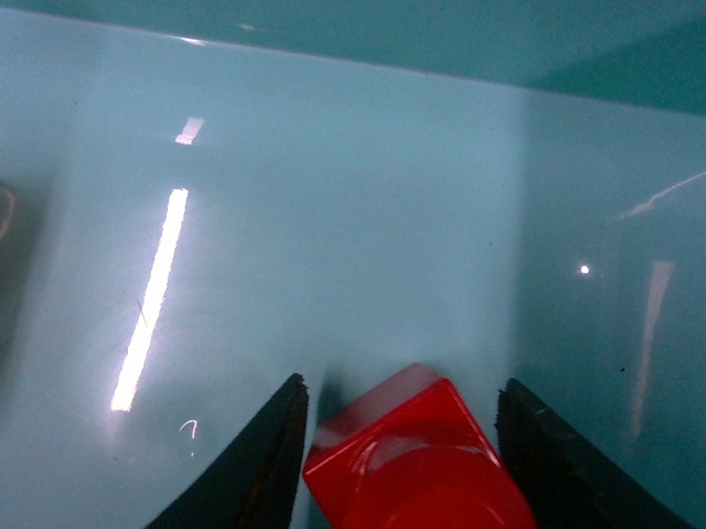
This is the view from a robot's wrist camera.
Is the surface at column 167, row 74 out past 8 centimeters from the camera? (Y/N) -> Y
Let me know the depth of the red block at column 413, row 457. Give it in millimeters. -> 73
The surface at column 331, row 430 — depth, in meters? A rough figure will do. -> 0.09
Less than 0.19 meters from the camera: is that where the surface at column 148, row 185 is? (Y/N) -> Y
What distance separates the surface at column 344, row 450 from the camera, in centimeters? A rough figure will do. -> 8
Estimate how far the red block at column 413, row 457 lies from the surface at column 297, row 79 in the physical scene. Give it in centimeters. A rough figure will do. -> 10
